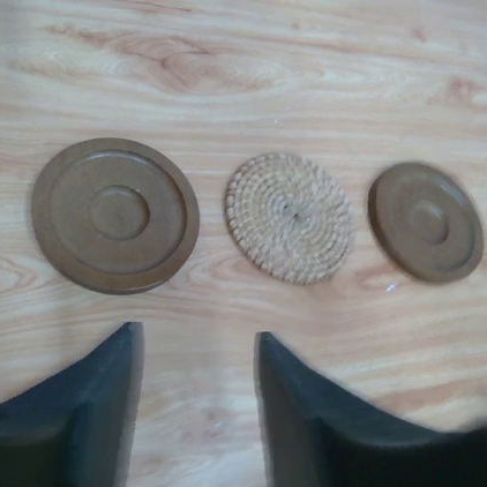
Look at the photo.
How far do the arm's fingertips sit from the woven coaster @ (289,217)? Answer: about 212 mm
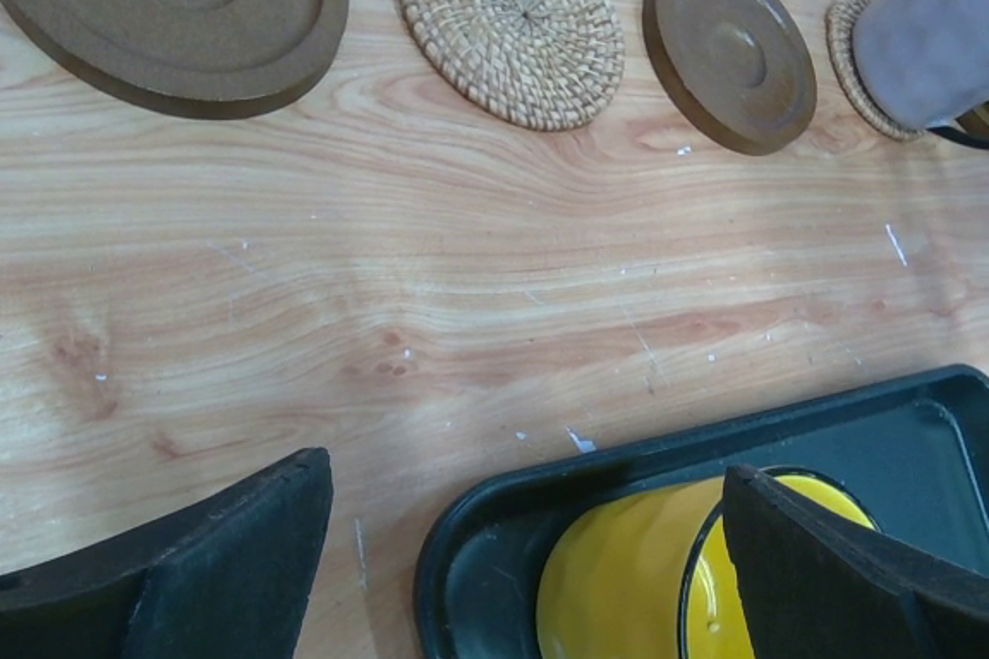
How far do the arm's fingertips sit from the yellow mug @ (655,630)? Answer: about 57 mm
